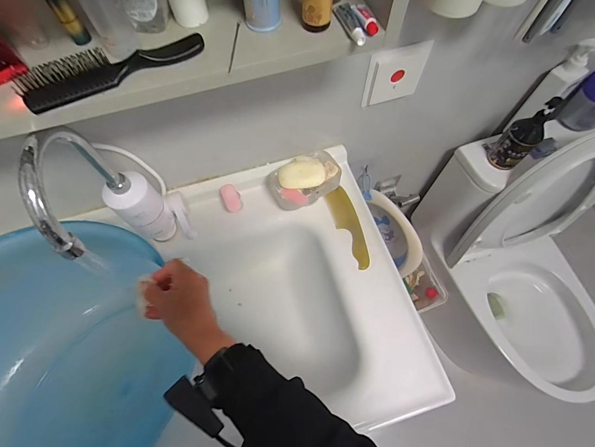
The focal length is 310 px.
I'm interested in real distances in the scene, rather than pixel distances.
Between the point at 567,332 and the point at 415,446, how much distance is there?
0.836m

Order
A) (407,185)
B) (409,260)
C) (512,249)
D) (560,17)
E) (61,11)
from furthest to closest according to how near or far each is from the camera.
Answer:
1. (512,249)
2. (407,185)
3. (409,260)
4. (560,17)
5. (61,11)

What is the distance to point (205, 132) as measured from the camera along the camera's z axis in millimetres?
531

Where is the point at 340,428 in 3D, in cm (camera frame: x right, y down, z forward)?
(4.3, 20.2, 30.5)

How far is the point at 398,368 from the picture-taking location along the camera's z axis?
51.2 cm

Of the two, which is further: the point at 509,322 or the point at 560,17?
the point at 509,322

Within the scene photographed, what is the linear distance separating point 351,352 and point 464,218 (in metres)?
0.565

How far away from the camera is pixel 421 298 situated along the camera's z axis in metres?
1.129

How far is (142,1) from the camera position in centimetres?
29.8

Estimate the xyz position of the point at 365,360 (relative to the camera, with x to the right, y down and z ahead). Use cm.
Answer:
(11.6, 23.1, 52.2)

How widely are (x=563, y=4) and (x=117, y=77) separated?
580 millimetres

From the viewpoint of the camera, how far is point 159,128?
0.484 m

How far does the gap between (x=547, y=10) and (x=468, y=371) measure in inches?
44.92

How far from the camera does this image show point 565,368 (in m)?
1.007

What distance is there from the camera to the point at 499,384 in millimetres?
1016

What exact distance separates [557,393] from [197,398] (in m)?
0.968

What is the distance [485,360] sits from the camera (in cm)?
101.1

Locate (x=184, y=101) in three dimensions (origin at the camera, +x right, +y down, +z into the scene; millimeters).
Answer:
(-169, -182, 461)

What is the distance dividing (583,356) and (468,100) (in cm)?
88.4

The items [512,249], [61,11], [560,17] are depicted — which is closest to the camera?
[61,11]

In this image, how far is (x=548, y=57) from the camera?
645 mm

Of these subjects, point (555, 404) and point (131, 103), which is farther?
point (555, 404)

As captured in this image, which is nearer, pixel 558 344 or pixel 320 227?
pixel 320 227
